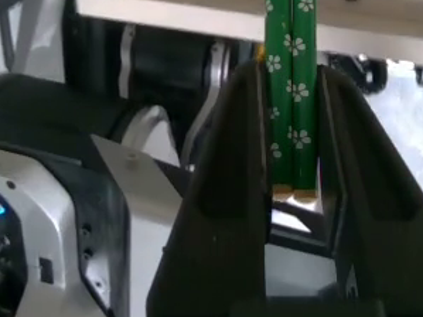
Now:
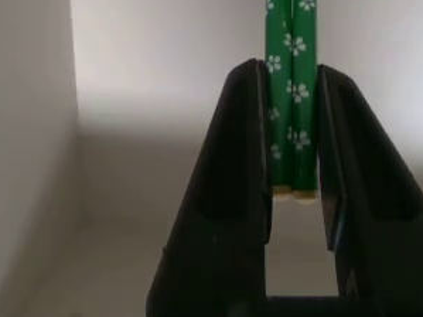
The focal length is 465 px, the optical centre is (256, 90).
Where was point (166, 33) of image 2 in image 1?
out of view
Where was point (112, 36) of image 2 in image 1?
out of view
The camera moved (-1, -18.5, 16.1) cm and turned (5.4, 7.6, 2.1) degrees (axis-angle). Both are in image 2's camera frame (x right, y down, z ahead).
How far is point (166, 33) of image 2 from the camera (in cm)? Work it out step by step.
In image 1: out of view, so can't triangulate
Estimated depth ≈ 23.4 cm
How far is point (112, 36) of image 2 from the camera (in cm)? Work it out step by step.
In image 1: out of view, so can't triangulate
Estimated depth ≈ 23.5 cm
